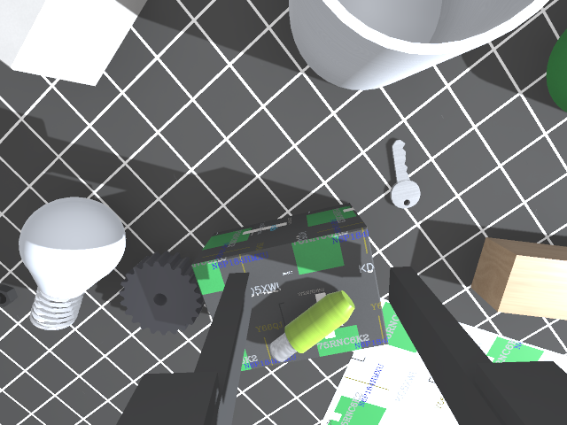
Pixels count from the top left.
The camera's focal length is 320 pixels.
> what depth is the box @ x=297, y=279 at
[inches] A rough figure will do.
About 7 inches.
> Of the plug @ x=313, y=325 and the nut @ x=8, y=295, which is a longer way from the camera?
The nut is further.
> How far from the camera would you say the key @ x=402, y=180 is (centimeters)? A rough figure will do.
Somewhere near 20 centimeters.
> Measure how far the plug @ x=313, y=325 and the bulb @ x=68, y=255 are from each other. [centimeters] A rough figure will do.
roughly 13 centimeters
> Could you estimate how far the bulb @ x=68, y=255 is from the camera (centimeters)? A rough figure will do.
17 centimeters from the camera.
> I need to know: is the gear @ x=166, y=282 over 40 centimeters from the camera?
No
